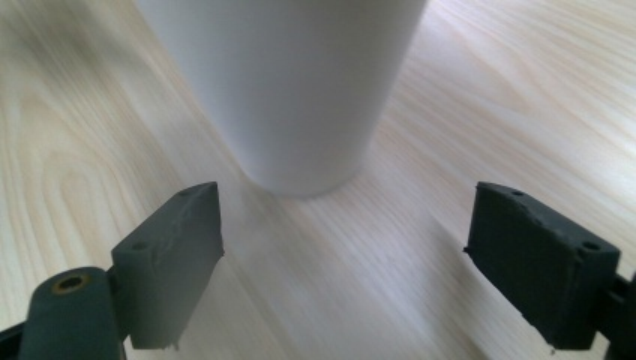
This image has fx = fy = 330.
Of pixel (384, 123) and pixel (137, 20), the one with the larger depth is pixel (137, 20).
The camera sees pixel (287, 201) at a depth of five inches.
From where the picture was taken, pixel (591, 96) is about six inches away.
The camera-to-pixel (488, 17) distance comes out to seven inches.
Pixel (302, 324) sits four inches from the camera.
